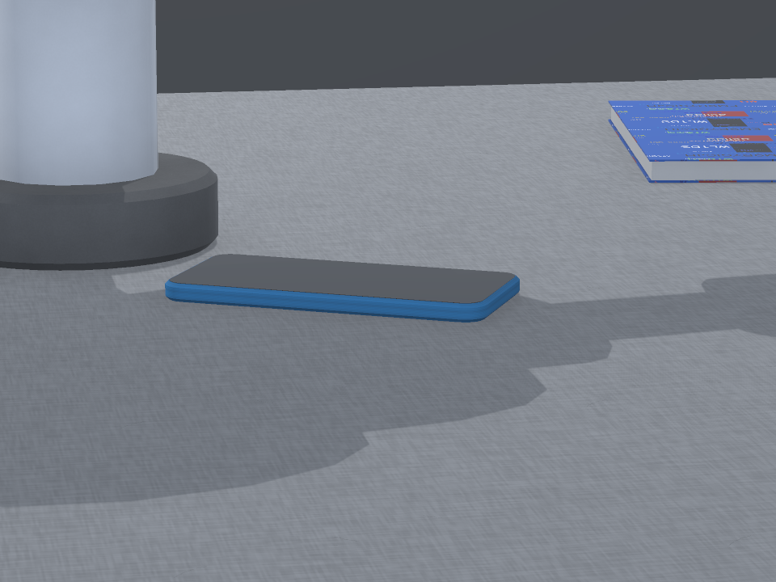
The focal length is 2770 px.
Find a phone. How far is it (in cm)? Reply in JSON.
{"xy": [344, 288], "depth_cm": 118.8}
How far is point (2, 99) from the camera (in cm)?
128.4
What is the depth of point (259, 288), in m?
1.188
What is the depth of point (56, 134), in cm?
127.5
